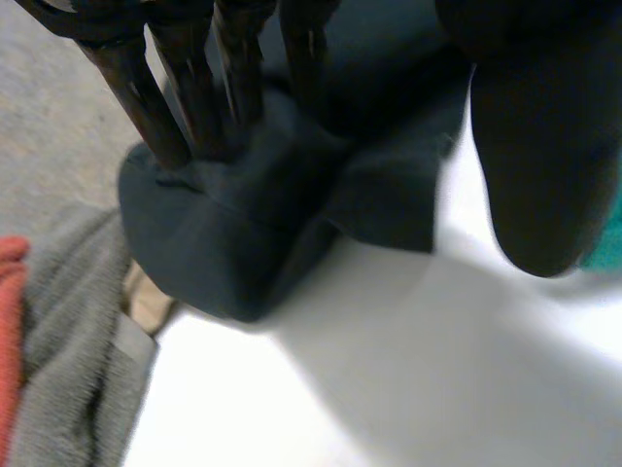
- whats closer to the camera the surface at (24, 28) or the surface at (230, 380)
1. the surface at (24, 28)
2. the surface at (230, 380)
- 2.
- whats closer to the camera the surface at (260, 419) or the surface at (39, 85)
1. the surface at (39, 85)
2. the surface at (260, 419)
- 2.
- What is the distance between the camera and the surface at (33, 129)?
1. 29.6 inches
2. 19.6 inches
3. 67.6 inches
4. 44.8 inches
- 2.
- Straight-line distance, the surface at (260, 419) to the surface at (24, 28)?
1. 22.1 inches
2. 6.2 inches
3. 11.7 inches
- 1.
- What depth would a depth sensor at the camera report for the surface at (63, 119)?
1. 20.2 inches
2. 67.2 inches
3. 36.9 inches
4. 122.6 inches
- 1.
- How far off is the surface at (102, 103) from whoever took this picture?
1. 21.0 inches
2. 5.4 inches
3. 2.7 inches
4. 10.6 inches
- 1.
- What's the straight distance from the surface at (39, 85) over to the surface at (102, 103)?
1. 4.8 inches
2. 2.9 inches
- 2.
